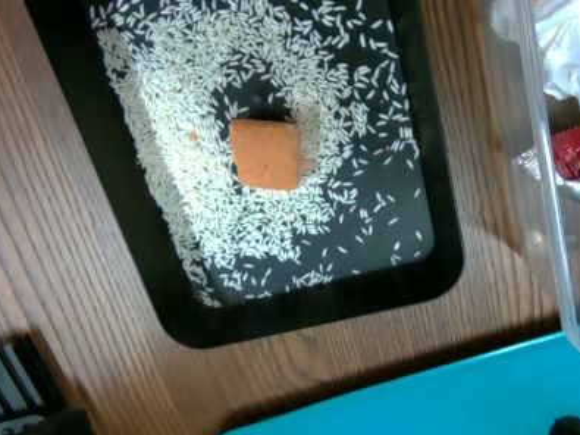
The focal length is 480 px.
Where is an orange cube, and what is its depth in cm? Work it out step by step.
Location: (266, 140)
Endpoints: (264, 122), (264, 187)
Size in pixels = 187 - 122 = 65 px
True size: about 3.6 cm
Distance = focal length * true size / size in pixels = 480 * 3.6 / 65 = 26.6 cm
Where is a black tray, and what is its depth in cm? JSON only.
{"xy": [200, 325], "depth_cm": 31.6}
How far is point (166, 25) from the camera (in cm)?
26.8
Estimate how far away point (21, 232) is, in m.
0.321
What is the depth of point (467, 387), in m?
0.343
